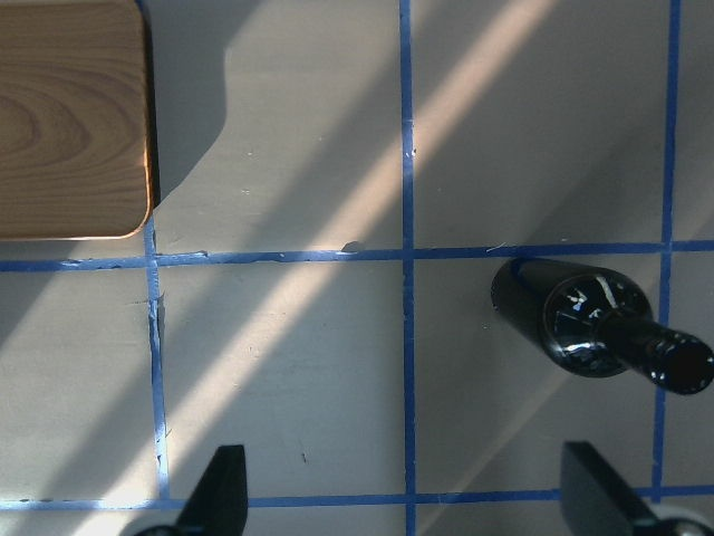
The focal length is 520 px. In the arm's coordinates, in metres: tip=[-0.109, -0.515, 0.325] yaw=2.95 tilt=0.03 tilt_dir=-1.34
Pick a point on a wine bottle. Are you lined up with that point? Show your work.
Wine bottle: at (586, 313)
Spot straight below the gripper: (377, 302)
Error right in the picture ≈ 0.126 m
Error up in the picture ≈ 0.017 m, after correcting for the viewing angle (in raw pixels, the point is below the landing spot)
Picture right, in the arm's axes = (cos(yaw), sin(yaw)) = (cos(2.95), sin(2.95)) = (-0.982, 0.190)
Picture up, in the arm's axes = (-sin(yaw), cos(yaw)) = (-0.190, -0.982)
Move = error right × picture right + error up × picture up = 0.126 × (-0.982, 0.190) + 0.017 × (-0.190, -0.982) = (-0.127, 0.007) m
Target = tip + move = (-0.109, -0.515) + (-0.127, 0.007) = (-0.236, -0.508) m
Length of the move = √((-0.127)² + 0.007²) = 0.127 m
Lined up (within 0.02 m)? 0.127 ≥ 0.02, so no
